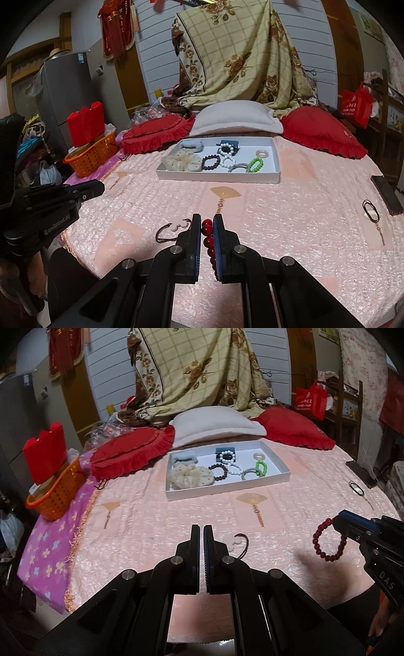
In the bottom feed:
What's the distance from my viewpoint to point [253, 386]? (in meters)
0.928 m.
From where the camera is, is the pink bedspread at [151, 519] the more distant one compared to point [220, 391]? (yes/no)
No.
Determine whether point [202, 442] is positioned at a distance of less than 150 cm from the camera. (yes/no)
Yes.
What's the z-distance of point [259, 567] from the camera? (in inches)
9.2 in.
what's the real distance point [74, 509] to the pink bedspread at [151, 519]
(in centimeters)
33.9 cm.
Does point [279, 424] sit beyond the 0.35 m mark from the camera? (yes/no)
Yes.
